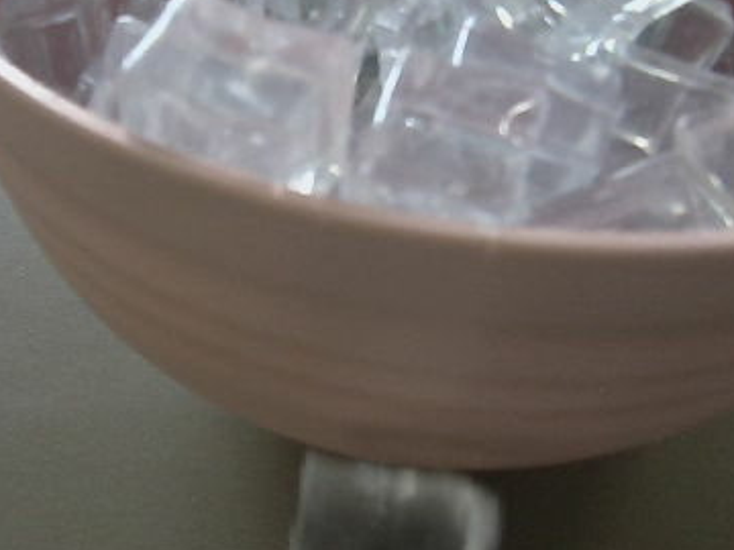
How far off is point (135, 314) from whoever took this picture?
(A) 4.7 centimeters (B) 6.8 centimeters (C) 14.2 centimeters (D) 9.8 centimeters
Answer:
(C) 14.2 centimeters
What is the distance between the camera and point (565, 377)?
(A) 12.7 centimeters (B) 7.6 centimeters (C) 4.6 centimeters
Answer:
(A) 12.7 centimeters
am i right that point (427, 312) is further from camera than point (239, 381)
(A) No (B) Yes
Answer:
(A) No
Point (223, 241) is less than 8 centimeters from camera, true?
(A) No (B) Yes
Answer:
(A) No
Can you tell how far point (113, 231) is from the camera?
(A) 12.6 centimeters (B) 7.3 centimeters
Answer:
(A) 12.6 centimeters
